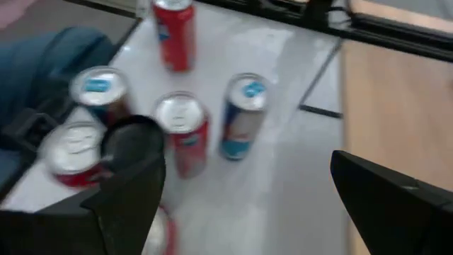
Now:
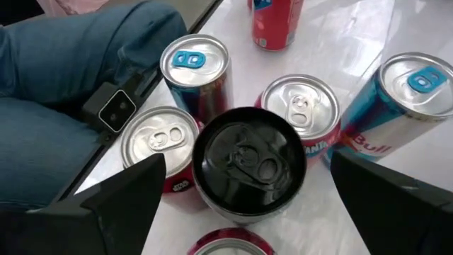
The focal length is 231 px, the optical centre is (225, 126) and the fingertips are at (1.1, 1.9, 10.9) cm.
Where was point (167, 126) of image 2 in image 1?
[82, 135]
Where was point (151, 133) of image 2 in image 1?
[69, 142]
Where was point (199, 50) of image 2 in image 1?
[104, 78]
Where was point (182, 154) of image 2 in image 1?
[94, 154]
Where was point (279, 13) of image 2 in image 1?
[177, 44]
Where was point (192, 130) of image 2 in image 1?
[99, 136]
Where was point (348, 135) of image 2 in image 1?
[225, 130]
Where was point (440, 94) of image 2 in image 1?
[260, 97]
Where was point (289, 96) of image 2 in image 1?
[172, 106]
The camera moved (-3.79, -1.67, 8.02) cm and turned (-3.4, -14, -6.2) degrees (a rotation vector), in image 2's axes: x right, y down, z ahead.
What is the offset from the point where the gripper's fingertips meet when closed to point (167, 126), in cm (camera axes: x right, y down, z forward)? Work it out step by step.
Same point in image 1: (82, 135)
Lens distortion: small, but the shift is too small to rely on once the turn is undone
Estimated depth: about 16.2 cm
Right of the camera = (x - centre x) * depth / focal length = (167 - 225) * 16.2 / 231 = -4.1 cm
Down from the camera = (y - centre y) * depth / focal length = (126 - 126) * 16.2 / 231 = 0.0 cm
Offset = (right, down, depth) - fingertips = (-4.1, 0.0, 16.2) - (1.1, 1.9, 10.9) = (-5.2, -1.9, 5.3) cm
Between the fingers? no
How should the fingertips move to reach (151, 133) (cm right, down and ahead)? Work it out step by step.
Same point in image 1: (69, 142)
Lens distortion: small
With the camera's turn undone = (69, 142) rotated by (3.4, 14, 6.2) degrees = (141, 115)
Parallax in y = 115 - 133 = -18 px
Pixels from centre = 115 - 126 = -11 px
Depth = (focal length * move down - pixels from centre * move ahead) / parallax = (231 * (-1.67) - (-11) * 8.02) / (-18) = (-385.77 - (-88.22)) / (-18) = -297.55 / (-18) = 16.5 cm
Right of the camera = (x - centre x) * depth / focal length = (151 - 225) * 16.5 / 231 = -5.3 cm
Down from the camera = (y - centre y) * depth / focal length = (133 - 126) * 16.5 / 231 = 0.5 cm
Offset = (right, down, depth) - fingertips = (-5.3, 0.5, 16.5) - (1.1, 1.9, 10.9) = (-6.4, -1.4, 5.6) cm
Between the fingers? no
